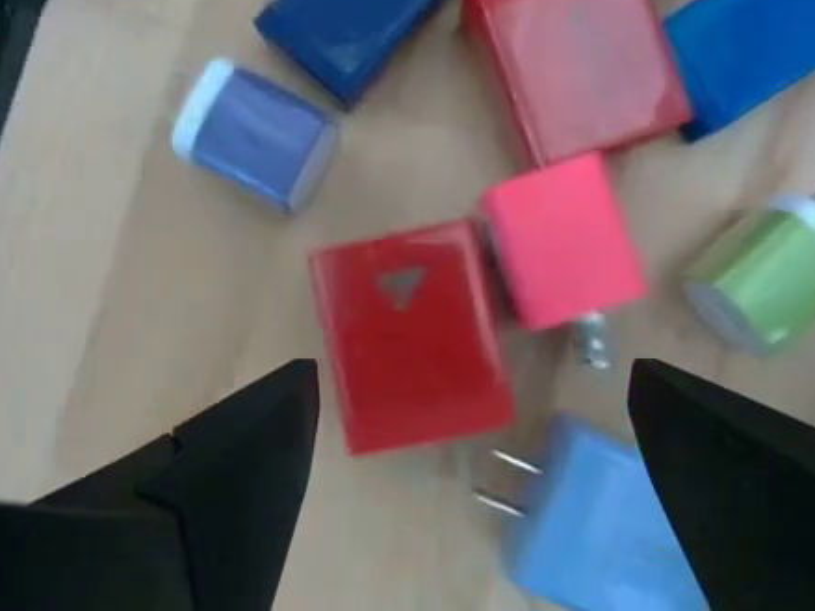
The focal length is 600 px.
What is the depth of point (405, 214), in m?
0.18
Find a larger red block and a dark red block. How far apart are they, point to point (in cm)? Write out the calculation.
Larger red block: at (576, 49), depth ≈ 14.7 cm
Dark red block: at (407, 329), depth ≈ 14.6 cm
Difference across the image ≈ 8.0 cm
Depth difference = 14.7 - 14.6 = 0.1 cm
Total distance = √(difference across the image² + depth difference²) = √(8.0² + 0.1²) = 8.0 cm
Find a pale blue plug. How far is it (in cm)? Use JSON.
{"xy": [596, 502], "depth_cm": 14.5}
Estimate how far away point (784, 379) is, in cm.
17.8
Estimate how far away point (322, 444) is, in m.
0.18
